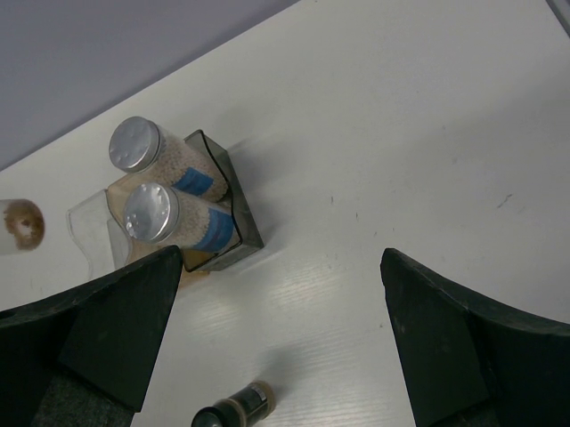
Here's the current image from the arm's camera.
* **the spot at [229, 93] depth from viewpoint (centimetres):** 50.5
* **depth at the spot at [60, 353] (centimetres):** 7.3
* **farther one between the spot at [136, 318] and the spot at [90, 315]:** spot at [136, 318]
* **camera distance difference the spot at [309, 106] vs the spot at [507, 123] (centimetres):** 9.0
* **the spot at [401, 61] depth (centimetres):** 42.0
* **3D dist the spot at [136, 318] to the spot at [401, 61] (centimetres):** 42.0
